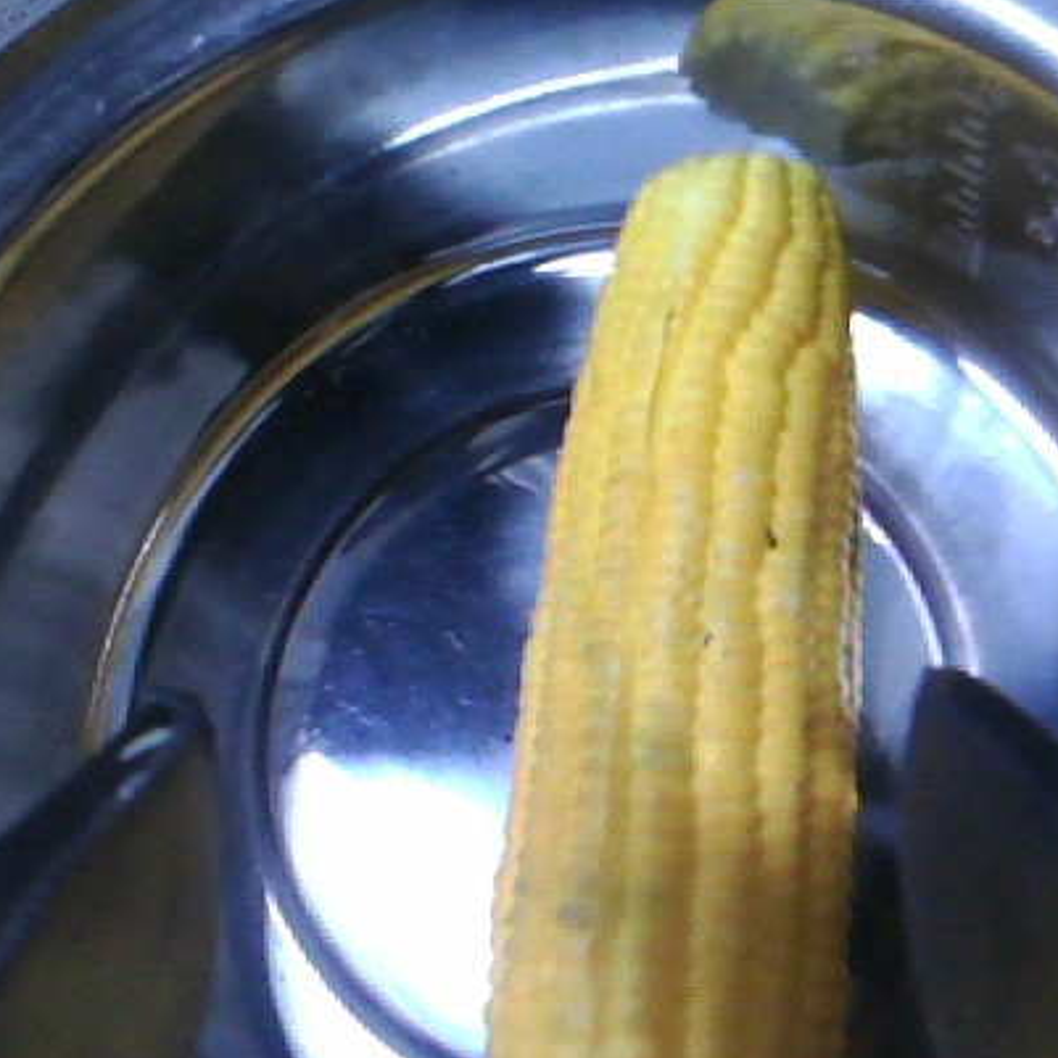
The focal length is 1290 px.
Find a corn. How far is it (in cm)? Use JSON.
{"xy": [674, 890], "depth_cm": 14.4}
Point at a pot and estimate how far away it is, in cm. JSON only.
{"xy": [162, 375], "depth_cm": 22.7}
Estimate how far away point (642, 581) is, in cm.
16.1
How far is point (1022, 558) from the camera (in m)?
0.192
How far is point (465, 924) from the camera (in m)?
0.211
